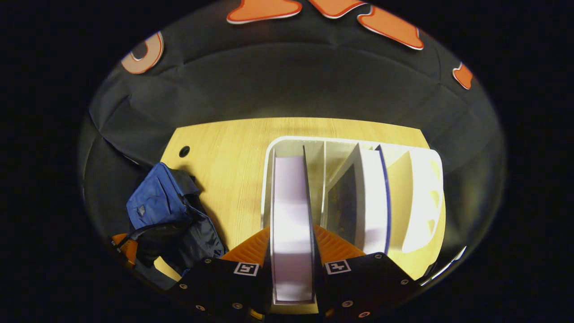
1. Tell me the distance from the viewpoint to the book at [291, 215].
Depth: 12.5 cm.
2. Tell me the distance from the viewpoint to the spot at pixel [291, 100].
Depth: 35.9 cm.
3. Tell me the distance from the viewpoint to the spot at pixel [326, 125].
Depth: 43.9 cm.
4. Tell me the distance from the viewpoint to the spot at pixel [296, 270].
Depth: 8.2 cm.
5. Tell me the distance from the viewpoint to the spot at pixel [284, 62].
Depth: 21.7 cm.
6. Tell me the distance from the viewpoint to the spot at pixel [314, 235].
Depth: 11.3 cm.
